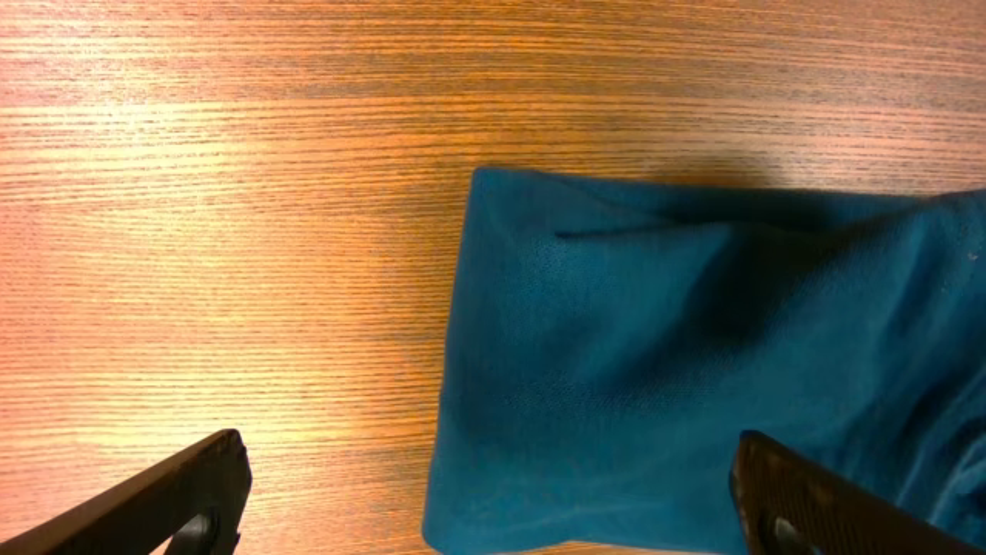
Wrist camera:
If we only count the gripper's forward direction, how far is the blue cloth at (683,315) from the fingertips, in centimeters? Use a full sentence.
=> The forward offset of the blue cloth at (683,315) from the gripper's fingertips along the tool axis is 11.1 cm.
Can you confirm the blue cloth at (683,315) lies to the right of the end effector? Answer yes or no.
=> Yes.
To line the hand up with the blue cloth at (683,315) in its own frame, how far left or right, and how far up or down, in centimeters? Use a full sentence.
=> Aligning the claw with the blue cloth at (683,315) in the gripper frame takes 8.0 cm right and 3.4 cm down.
